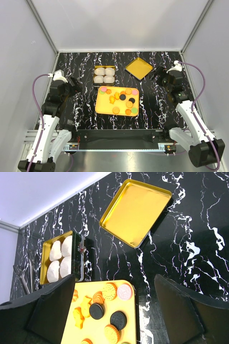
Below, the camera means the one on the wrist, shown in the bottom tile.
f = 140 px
Side of the gold lid at [136, 211] with respect to the end effector: left or right?

right

How far ahead of your fingertips is the gold lid at [136, 211], counting only the way the gripper faces, in cm? Round it. Just the number.

29

